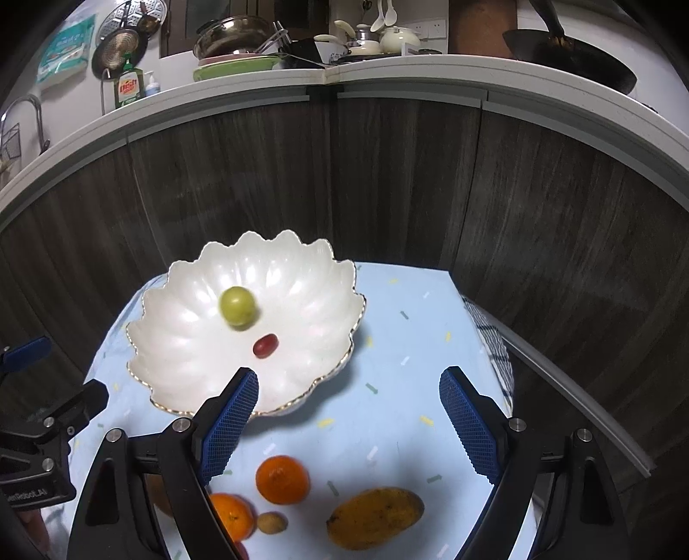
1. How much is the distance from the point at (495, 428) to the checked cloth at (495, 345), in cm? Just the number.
27.2
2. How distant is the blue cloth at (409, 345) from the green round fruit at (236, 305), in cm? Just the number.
21.5
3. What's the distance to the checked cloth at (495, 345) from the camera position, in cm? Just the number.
29.8
